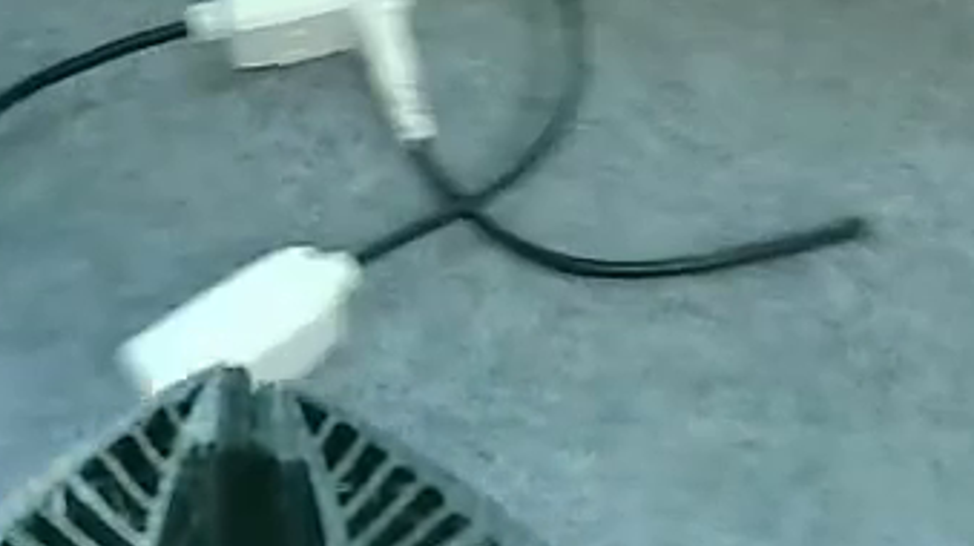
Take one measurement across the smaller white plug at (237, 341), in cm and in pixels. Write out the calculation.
True span ≈ 5.8 cm
Endpoints: (149, 395), (361, 268)
Apparent span = √((361 - 149)² + (395 - 268)²) = 247 px
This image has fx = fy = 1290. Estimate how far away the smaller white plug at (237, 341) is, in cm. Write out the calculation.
Distance = focal length × true span / apparent span = 1290 × 5.8 / 247 = 30.3 cm
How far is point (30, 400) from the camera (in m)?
0.317
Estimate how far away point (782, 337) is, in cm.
31.8
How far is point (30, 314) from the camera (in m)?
0.329
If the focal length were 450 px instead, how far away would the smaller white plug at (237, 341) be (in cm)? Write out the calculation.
Distance = focal length × true span / apparent span = 450 × 5.8 / 247 = 10.6 cm
